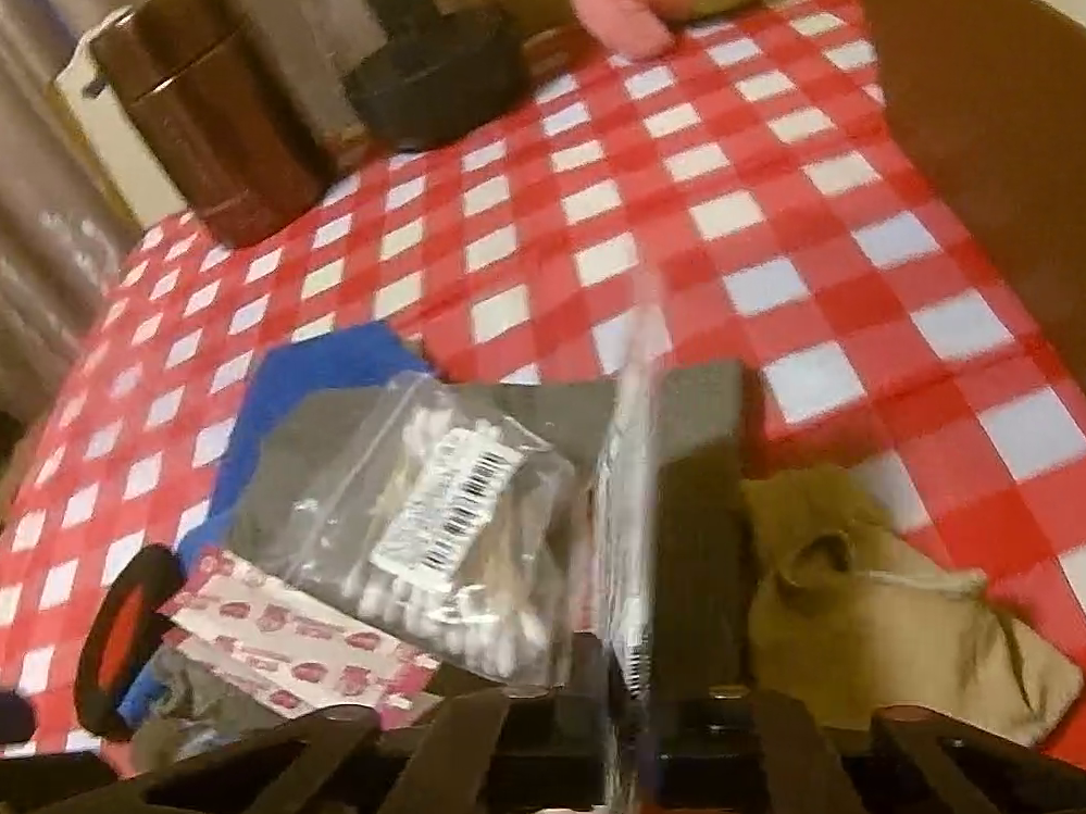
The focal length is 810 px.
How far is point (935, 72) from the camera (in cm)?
23.5
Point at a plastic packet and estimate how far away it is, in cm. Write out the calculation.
Location: (432, 530)
Endpoints: (401, 637), (514, 420)
Apparent size = √((514 - 401)² + (637 - 420)²) = 245 px
True size ≈ 7.2 cm
Distance = focal length × true size / apparent size = 810 × 7.2 / 245 = 23.8 cm
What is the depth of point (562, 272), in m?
0.35
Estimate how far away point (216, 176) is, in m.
0.48
